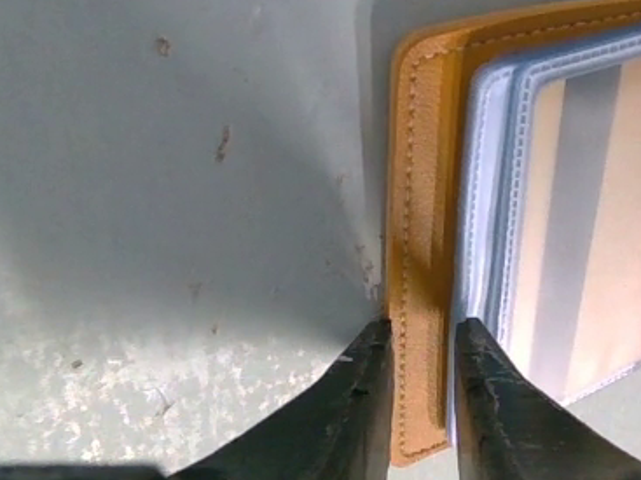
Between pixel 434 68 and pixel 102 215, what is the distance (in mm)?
54

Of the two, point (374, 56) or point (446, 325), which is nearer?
point (374, 56)

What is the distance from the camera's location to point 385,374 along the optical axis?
13.9 centimetres

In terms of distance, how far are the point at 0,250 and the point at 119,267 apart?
1.6cm

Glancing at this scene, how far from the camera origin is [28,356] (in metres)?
0.119

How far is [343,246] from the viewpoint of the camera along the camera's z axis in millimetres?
134

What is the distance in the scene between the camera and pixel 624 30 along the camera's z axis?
0.124 meters

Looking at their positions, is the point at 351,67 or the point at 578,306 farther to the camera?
the point at 578,306

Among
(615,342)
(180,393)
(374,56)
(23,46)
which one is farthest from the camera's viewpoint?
(615,342)

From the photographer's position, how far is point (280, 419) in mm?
94

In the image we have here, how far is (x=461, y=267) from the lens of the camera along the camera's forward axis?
136 mm

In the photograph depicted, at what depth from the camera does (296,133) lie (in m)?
0.117

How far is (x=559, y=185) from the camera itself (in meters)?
0.132

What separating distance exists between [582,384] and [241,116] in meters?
0.109

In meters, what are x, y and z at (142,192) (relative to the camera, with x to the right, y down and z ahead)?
(-0.025, -0.007, 0.112)

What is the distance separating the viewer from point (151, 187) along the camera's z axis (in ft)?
0.368

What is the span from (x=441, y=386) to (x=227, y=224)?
0.213 ft

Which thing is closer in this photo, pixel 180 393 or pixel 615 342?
pixel 180 393

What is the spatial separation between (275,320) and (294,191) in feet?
0.086

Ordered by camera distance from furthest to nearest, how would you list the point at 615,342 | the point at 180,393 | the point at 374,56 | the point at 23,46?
the point at 615,342, the point at 180,393, the point at 374,56, the point at 23,46

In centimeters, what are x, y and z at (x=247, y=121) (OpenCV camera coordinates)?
(-1.0, -1.7, 11.3)

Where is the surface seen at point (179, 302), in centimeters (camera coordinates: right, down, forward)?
(-2.2, 1.0, 12.6)

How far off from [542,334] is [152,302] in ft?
0.262
